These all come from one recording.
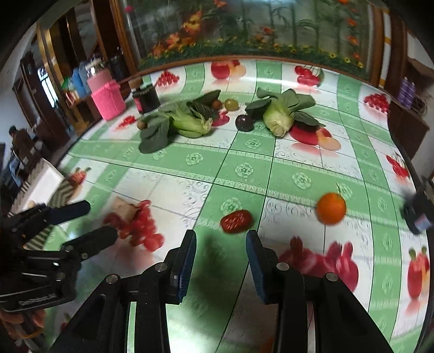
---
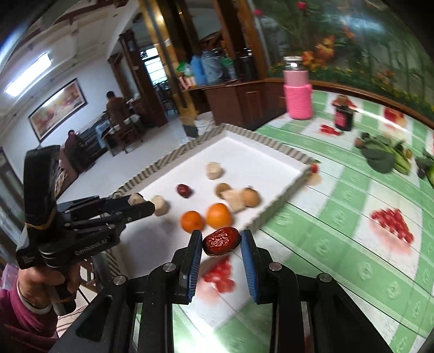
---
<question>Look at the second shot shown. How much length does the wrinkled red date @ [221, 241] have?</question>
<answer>2.7 centimetres</answer>
